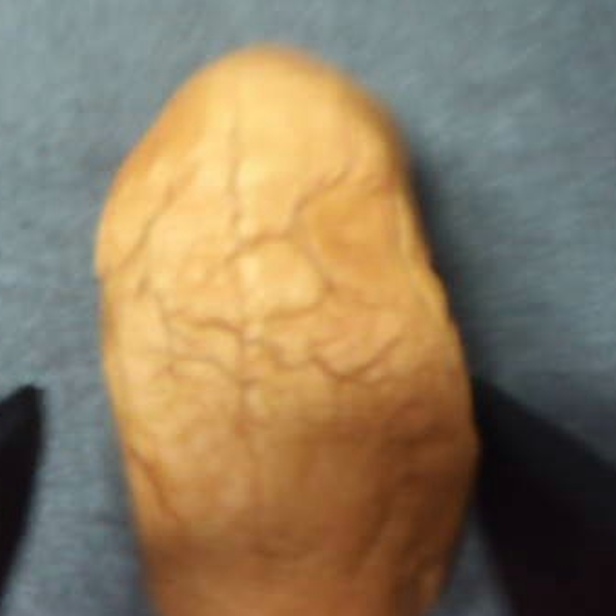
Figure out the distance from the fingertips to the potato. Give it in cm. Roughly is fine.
Roughly 2 cm.
